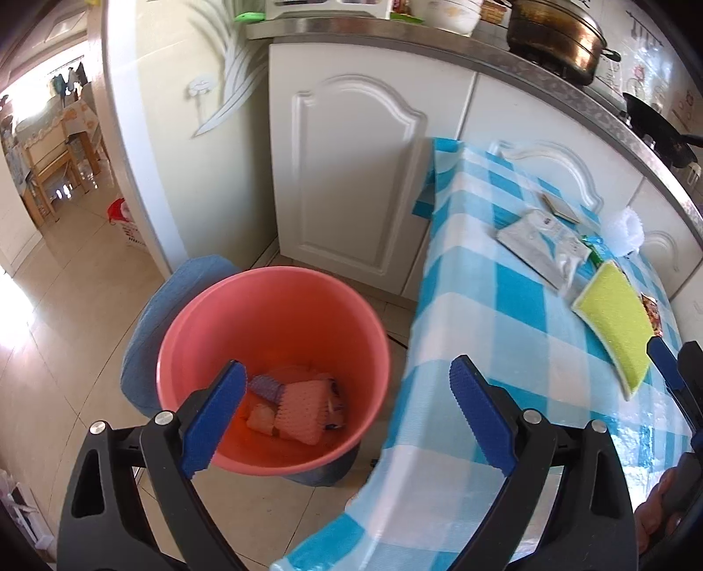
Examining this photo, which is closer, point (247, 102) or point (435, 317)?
point (435, 317)

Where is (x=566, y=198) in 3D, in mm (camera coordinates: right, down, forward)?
(415, -166, 364)

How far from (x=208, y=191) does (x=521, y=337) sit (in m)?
0.641

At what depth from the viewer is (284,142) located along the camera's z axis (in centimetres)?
54.1

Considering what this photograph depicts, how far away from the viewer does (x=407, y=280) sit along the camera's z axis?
2.418 ft

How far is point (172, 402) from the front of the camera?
0.593 feet

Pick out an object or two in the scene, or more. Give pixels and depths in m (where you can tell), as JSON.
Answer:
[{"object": "round salmon-pink plastic bucket", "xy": [272, 303], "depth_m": 0.309}, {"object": "blue padded stool", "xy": [171, 298], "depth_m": 0.286}, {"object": "pink foam net sleeve", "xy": [303, 411]}, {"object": "blue-and-white checked cloth", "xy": [478, 316], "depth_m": 0.175}]

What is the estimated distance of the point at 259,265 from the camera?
87.9 cm

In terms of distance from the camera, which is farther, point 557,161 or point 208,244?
point 208,244

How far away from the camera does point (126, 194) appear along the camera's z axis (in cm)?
43.8

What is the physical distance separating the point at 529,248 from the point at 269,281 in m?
0.273

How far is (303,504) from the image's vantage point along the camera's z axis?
50.1 centimetres

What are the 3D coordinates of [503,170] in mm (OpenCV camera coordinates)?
(258, -191, 360)

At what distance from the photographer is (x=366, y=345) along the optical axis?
280 millimetres

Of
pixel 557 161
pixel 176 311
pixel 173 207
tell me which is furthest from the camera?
pixel 173 207

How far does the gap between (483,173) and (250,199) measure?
0.614 metres

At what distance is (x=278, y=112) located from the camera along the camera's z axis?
484 mm

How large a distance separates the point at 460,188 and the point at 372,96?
0.273 m
